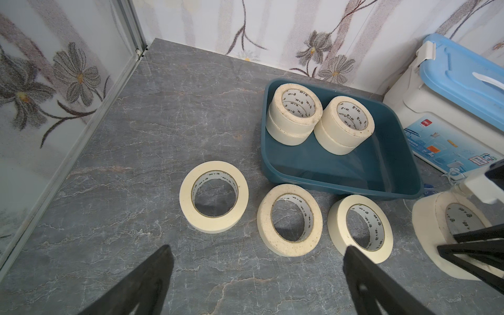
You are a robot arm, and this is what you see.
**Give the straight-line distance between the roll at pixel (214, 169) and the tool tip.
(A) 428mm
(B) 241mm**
B

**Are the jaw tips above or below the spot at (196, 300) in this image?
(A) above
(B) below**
A

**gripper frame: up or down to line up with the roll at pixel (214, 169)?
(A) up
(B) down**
B

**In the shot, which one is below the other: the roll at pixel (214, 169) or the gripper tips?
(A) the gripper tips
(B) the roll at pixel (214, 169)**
A

